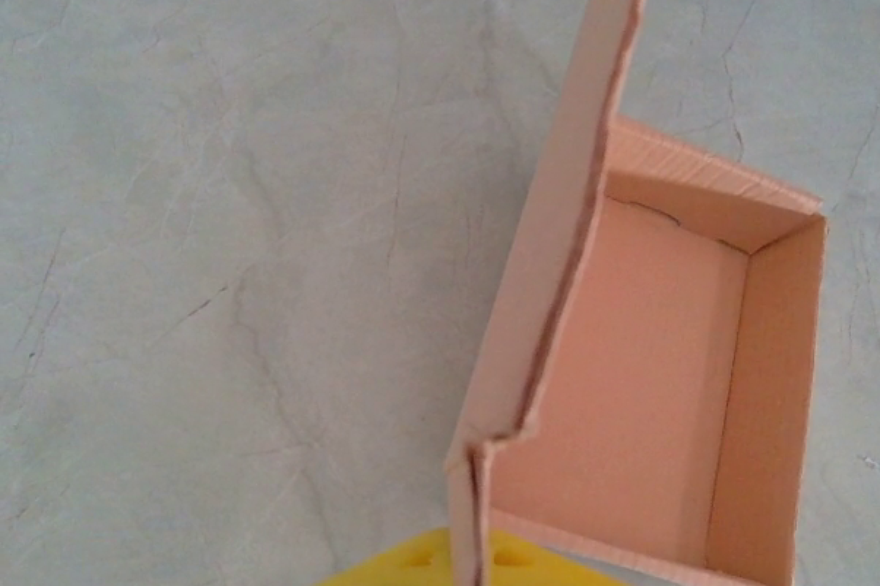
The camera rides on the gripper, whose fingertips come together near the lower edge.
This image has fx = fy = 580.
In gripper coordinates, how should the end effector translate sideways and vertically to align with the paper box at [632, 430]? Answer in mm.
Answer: Move 66 mm right and 53 mm down.
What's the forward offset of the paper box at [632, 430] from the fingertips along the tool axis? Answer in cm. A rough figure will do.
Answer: Approximately 12 cm.
